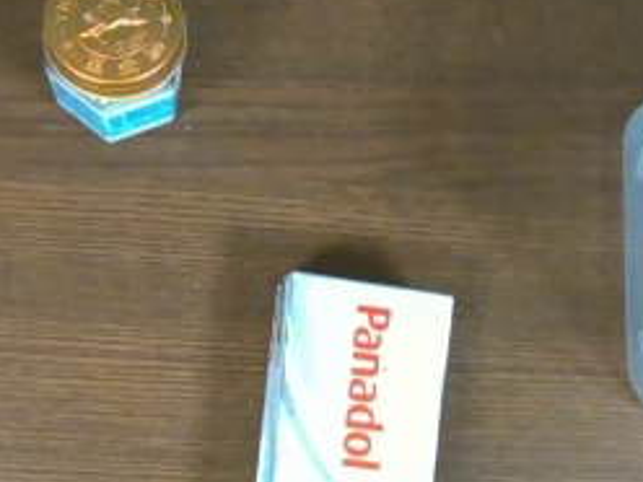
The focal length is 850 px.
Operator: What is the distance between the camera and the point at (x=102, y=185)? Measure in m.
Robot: 0.274 metres
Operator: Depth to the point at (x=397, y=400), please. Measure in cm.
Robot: 24.6 centimetres
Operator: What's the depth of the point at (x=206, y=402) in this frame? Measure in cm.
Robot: 26.7 centimetres
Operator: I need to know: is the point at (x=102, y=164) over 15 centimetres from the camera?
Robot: Yes
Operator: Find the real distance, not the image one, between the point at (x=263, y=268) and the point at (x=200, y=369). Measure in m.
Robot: 0.038 metres
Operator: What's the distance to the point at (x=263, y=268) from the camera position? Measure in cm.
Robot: 27.8 centimetres
